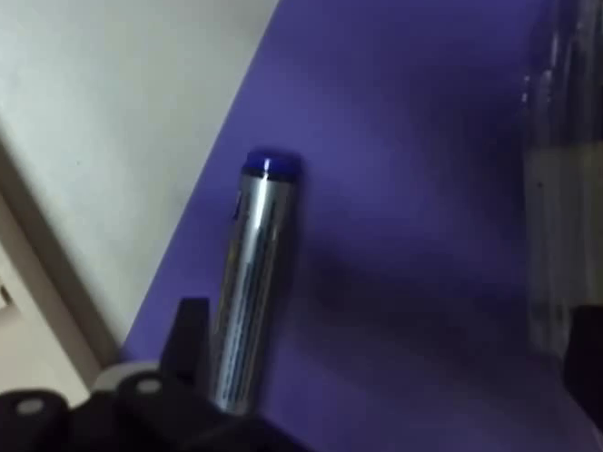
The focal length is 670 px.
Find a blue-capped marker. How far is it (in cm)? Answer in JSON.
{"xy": [270, 172], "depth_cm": 22.2}
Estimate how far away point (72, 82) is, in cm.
21.8
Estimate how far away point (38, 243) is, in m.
0.228
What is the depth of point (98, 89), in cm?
22.0
